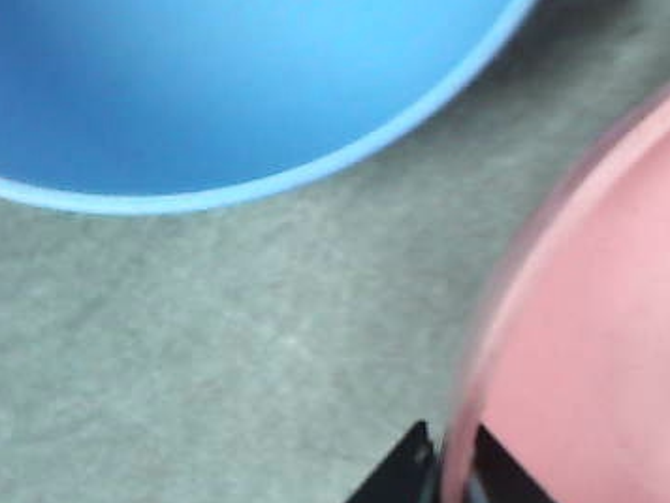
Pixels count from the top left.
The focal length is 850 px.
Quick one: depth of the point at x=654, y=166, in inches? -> 5.5 inches
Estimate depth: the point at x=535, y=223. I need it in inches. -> 4.5 inches
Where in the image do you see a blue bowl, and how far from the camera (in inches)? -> x=172, y=0, 7.7 inches
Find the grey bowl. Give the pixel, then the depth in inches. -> Not in this picture
